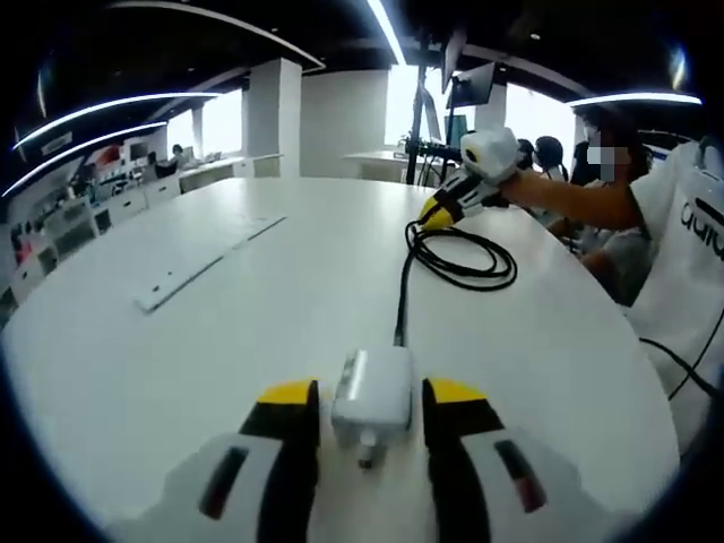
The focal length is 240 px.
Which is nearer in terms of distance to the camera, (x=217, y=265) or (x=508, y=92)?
(x=217, y=265)

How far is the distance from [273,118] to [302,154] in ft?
4.460

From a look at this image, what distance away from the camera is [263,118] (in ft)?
10.852

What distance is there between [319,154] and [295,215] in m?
4.851

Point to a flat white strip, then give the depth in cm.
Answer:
(200, 269), 24.0 cm

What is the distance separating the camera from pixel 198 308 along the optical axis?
0.184m

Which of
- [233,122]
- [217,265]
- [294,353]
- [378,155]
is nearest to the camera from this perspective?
[294,353]

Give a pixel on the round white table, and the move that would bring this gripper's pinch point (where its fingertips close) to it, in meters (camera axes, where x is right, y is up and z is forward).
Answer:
(226, 306), offset (-0.127, 0.018, 0.068)

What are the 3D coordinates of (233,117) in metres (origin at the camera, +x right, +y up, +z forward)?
(-2.965, 3.413, 3.866)

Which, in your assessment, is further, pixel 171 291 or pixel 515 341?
pixel 171 291

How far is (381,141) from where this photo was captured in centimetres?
421.4

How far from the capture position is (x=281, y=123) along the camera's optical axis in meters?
3.356

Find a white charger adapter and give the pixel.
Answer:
[371, 390]

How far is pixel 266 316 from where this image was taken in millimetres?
187

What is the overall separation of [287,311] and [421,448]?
148 millimetres

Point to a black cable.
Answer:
[399,296]

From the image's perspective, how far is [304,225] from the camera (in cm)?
37.0

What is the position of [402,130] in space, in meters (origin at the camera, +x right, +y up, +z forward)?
(0.685, 2.718, 4.034)

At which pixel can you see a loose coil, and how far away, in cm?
[462, 258], 29.9 cm

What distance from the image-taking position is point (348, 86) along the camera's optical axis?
12.385ft

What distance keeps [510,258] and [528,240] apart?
0.151m

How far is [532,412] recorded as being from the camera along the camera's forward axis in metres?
0.110
